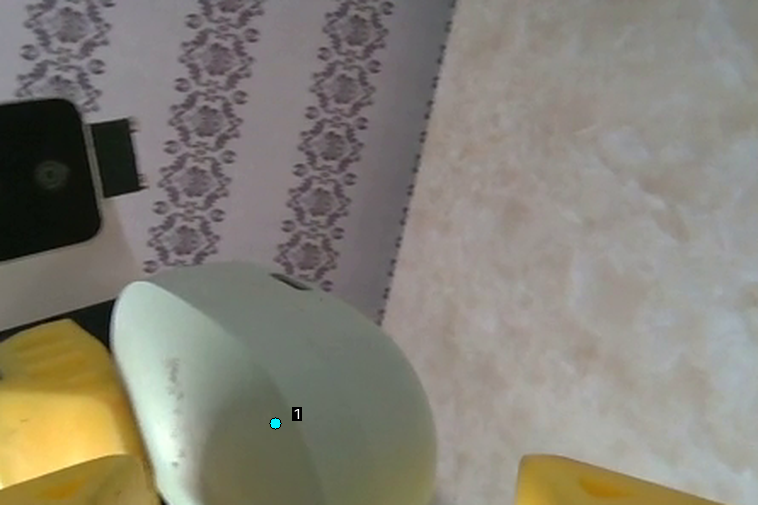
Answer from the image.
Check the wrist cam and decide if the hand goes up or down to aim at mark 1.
up
